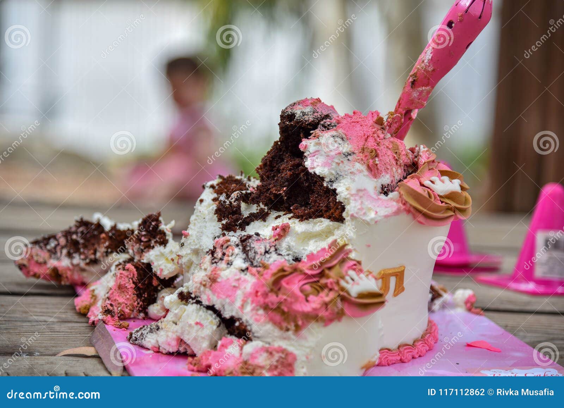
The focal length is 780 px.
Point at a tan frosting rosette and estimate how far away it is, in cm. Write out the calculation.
Position in the image: (435, 192)
Endpoints: (416, 160), (461, 218)
Size in pixels = √((461 − 416)² + (218 − 160)²) = 73 px
Real size ≈ 4.6 cm
Distance = focal length × real size ÷ size in pixels = 780 × 4.6 ÷ 73 = 49.2 cm
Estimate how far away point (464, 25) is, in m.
0.501
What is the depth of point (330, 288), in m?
0.432
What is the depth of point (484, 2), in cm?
50.0
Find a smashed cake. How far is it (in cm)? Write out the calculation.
Position in the image: (312, 251)
Endpoints: (165, 352), (433, 158)
Size in pixels = √((433 − 165)² + (352 − 158)²) = 331 px
Real size ≈ 20.1 cm
Distance = focal length × real size ÷ size in pixels = 780 × 20.1 ÷ 331 = 47.4 cm
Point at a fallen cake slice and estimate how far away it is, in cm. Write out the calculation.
Position in the image: (100, 249)
Endpoints: (15, 261), (175, 241)
Size in pixels = √((175 − 15)² + (261 − 241)²) = 161 px
Real size ≈ 12.6 cm
Distance = focal length × real size ÷ size in pixels = 780 × 12.6 ÷ 161 = 61.0 cm
